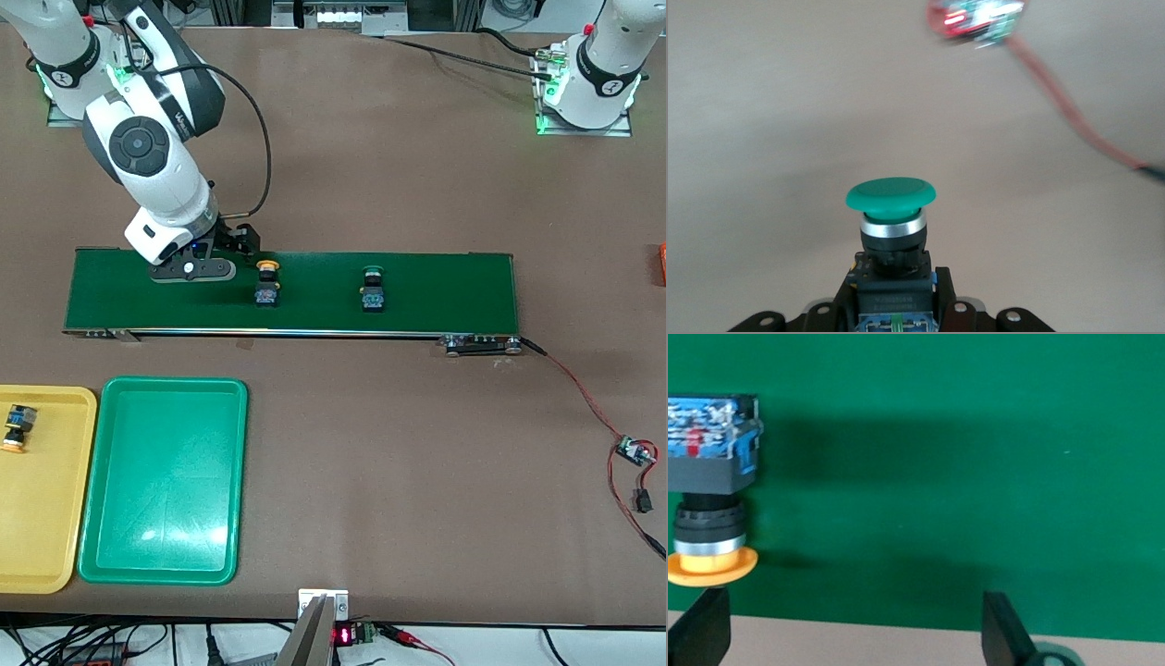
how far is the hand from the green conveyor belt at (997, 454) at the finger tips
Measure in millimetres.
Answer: 82
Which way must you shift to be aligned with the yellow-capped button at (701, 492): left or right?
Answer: left
